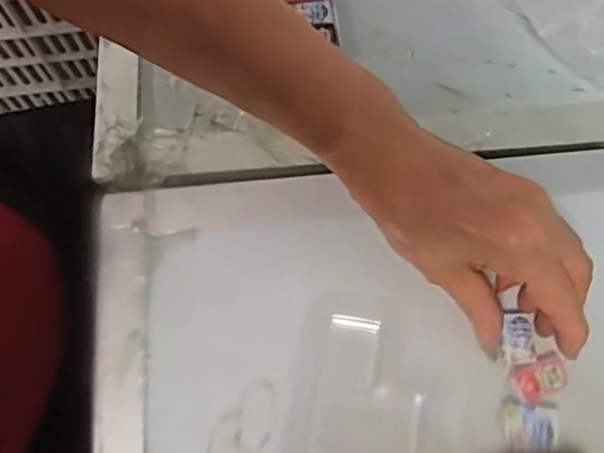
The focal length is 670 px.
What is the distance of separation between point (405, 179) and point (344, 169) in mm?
27

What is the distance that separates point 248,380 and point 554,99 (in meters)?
0.240

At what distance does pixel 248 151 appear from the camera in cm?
39.0

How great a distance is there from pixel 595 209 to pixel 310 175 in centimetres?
15.9

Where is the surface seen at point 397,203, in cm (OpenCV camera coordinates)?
(4.1, -1.0, 28.8)

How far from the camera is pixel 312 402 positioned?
33.9cm

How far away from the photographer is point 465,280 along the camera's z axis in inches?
12.11

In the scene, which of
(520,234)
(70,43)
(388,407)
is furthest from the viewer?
(70,43)

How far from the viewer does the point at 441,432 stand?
0.327 metres

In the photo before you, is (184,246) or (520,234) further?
(184,246)

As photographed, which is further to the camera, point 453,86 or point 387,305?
point 453,86

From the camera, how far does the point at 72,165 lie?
1.722 ft

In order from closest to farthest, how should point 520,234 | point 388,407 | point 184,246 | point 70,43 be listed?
point 520,234 → point 388,407 → point 184,246 → point 70,43

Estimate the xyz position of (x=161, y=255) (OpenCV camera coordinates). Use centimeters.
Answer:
(-7.6, 1.6, 36.8)

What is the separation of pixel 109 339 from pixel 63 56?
0.714m

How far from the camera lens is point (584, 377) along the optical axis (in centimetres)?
33.3

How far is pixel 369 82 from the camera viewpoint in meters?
0.302

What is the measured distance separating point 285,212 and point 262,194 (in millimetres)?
18

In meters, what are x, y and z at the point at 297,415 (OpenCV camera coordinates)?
(-0.002, 0.094, 0.337)

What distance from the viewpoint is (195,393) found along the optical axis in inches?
13.45

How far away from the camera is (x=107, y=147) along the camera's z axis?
0.394 m

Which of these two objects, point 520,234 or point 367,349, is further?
point 367,349

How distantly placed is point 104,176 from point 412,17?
21.2 centimetres
